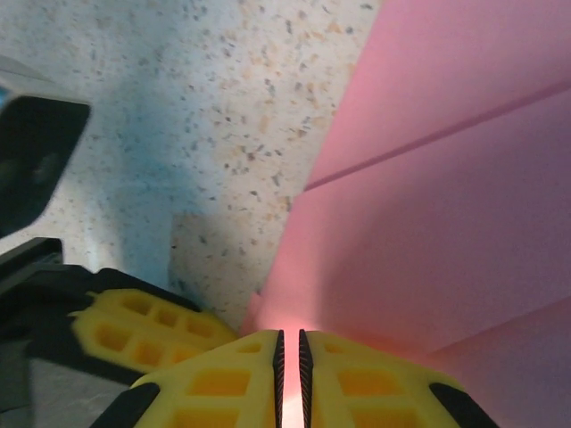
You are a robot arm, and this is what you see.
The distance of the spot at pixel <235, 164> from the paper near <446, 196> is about 6.7 centimetres.
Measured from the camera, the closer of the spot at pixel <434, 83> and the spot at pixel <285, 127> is the spot at pixel <434, 83>.
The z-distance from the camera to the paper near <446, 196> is 7.8 centimetres.
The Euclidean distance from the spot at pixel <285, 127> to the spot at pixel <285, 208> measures 2.4 centimetres.
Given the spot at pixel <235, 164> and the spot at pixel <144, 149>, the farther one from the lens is the spot at pixel <144, 149>.
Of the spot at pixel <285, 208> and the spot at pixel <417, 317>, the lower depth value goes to the spot at pixel <417, 317>.
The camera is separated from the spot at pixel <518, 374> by 7.4 centimetres.
